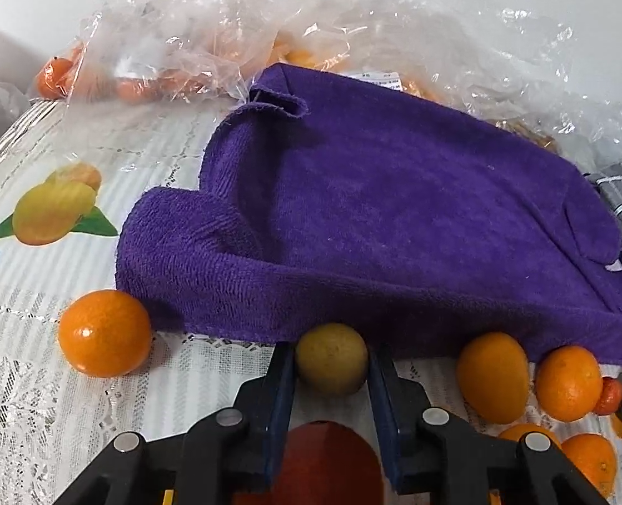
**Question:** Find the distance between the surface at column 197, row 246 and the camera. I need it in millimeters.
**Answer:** About 107 mm.

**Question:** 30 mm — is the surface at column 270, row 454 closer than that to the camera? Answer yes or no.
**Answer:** No.

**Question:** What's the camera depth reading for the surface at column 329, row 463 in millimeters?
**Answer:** About 106 mm.

